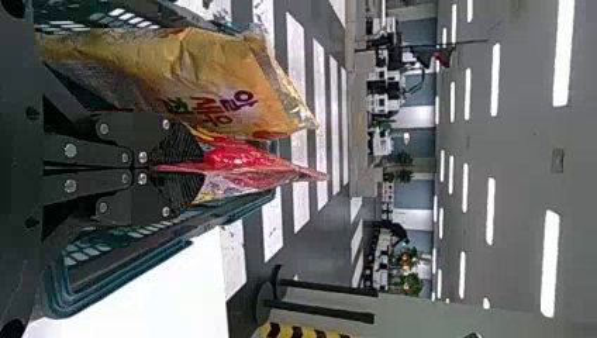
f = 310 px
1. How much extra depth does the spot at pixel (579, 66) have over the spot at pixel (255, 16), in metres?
0.58 m
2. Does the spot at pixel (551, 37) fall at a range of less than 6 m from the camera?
yes
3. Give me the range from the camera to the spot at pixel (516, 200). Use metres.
4.44 m
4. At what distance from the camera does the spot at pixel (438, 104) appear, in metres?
12.49 m
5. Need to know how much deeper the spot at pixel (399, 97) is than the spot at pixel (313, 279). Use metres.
5.42 m
